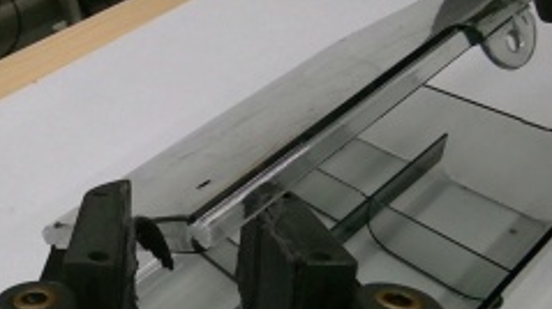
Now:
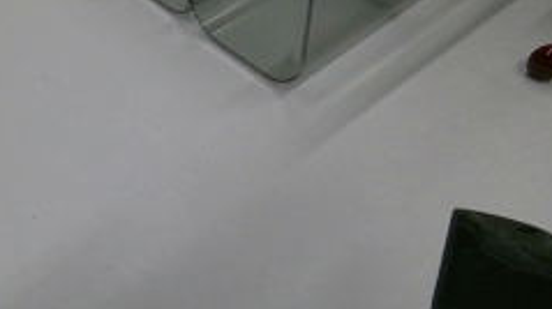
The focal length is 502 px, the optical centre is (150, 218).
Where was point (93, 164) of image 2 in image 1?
out of view
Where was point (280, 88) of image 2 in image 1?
out of view
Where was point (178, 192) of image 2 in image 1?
out of view
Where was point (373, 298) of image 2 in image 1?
out of view
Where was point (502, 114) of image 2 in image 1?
out of view
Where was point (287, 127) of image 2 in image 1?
out of view
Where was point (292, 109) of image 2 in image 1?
out of view
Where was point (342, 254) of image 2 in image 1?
out of view
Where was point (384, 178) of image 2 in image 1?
out of view
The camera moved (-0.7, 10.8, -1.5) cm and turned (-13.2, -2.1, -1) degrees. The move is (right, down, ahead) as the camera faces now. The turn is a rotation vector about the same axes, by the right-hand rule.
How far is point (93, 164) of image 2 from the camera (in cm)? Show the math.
In image 1: out of view, so can't triangulate
Depth ≈ 18.3 cm
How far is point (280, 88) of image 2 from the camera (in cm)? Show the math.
In image 1: out of view, so can't triangulate
Depth ≈ 18.9 cm
